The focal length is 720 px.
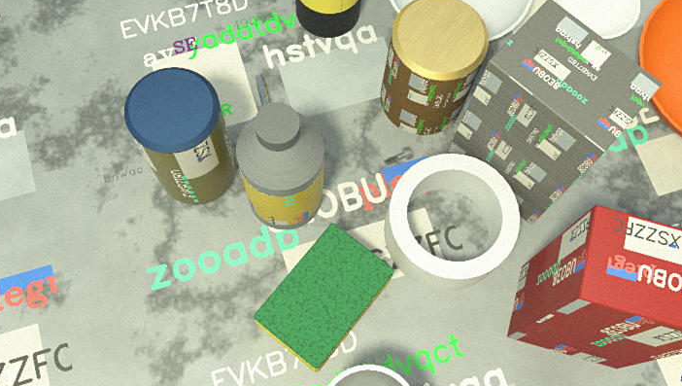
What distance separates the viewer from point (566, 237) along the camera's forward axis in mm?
483

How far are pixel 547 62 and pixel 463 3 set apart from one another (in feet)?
0.349

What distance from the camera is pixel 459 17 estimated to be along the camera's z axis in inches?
21.52

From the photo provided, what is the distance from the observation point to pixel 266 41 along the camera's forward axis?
25.96 inches

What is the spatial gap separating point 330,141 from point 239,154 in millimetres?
136

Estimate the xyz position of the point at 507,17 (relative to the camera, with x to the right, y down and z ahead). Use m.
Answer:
(0.153, -0.161, 0.659)

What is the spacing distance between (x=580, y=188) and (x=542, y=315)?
0.176m

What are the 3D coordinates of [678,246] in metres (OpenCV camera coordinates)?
(0.205, 0.032, 0.432)

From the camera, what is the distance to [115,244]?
23.33 inches

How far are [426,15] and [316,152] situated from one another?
0.459 feet

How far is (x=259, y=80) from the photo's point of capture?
636 millimetres

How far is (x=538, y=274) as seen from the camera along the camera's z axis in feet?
1.744

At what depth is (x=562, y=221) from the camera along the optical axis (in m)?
0.613

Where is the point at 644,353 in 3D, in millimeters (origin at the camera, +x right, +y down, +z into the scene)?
(213, 113, 498)

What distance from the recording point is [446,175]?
58.6 centimetres

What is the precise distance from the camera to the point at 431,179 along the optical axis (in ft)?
1.925

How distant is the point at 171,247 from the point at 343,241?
14.5 cm
